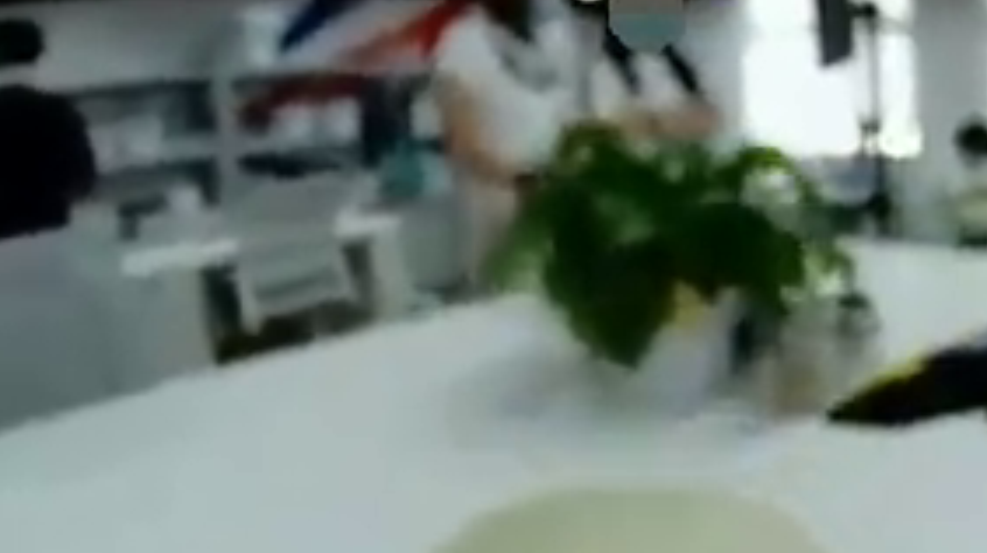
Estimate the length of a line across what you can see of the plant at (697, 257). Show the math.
Actual size ≈ 36.8 cm
Edge pixels: (513, 231), (852, 279)
Size in pixels = √((852 − 513)² + (279 − 231)²) = 342 px
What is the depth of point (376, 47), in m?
5.637
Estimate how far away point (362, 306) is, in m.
3.104
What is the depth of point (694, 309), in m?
0.780
